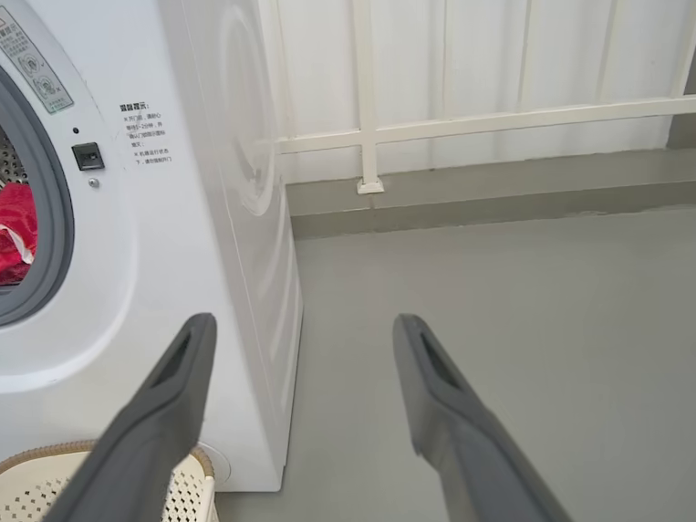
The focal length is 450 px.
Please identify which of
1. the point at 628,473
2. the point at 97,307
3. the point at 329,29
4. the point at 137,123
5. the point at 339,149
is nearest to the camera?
the point at 137,123

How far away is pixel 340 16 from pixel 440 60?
26.7cm

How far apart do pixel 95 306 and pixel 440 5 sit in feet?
3.333

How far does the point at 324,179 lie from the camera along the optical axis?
131.5 centimetres

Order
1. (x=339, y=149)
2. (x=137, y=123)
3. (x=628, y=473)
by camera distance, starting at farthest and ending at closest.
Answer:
(x=339, y=149)
(x=628, y=473)
(x=137, y=123)

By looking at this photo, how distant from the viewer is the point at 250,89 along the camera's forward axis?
1.680ft

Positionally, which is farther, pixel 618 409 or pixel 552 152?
pixel 552 152

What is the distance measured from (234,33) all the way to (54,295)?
332mm

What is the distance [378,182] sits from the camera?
1230 millimetres

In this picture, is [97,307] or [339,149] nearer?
[97,307]

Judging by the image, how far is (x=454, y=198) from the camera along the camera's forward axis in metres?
1.146

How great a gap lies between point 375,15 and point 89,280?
941 millimetres

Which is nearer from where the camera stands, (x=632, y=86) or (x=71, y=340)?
(x=71, y=340)

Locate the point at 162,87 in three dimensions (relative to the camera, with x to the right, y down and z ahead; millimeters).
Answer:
(-135, -128, 312)

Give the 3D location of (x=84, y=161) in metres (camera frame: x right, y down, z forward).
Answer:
(-0.224, -0.085, 0.355)

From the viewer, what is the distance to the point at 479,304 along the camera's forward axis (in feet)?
2.933

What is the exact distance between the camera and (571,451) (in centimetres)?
61.2

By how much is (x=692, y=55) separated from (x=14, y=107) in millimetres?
1376

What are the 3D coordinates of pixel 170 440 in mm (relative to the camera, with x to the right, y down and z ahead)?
(-29, 29, 71)

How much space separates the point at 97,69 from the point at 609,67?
1206 millimetres

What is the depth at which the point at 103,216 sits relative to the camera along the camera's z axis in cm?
38.1

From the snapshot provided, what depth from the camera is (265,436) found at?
1.683ft

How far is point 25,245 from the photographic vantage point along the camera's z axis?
0.465 m
